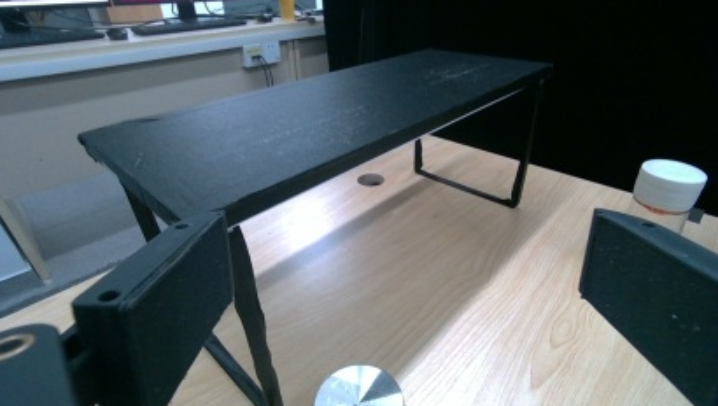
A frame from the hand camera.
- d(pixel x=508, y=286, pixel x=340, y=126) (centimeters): 34.3
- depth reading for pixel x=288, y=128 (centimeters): 36.8
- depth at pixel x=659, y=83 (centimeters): 94.3
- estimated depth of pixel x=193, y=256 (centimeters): 7.8
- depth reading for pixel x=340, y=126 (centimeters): 37.0
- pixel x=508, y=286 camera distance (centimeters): 53.6
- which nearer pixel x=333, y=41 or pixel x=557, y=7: pixel x=557, y=7
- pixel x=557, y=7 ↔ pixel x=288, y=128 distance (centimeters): 106.2
